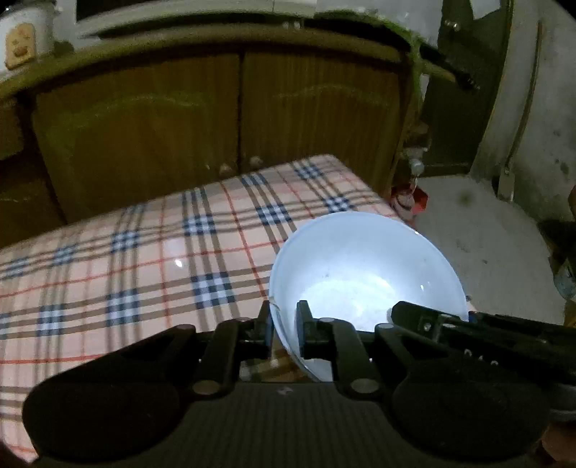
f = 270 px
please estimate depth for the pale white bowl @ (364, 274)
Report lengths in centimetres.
Depth: 20.2 centimetres.

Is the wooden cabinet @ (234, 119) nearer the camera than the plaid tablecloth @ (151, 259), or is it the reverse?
It looks like the plaid tablecloth is nearer.

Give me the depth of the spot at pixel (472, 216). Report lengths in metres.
Its depth is about 1.278 metres.

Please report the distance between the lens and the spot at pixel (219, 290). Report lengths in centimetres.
Depth: 26.8 centimetres.

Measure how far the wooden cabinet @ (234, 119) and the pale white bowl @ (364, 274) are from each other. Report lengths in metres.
Estimated: 0.356 metres.

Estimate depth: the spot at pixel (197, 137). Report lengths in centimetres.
Roughly 41.7 centimetres from the viewpoint.

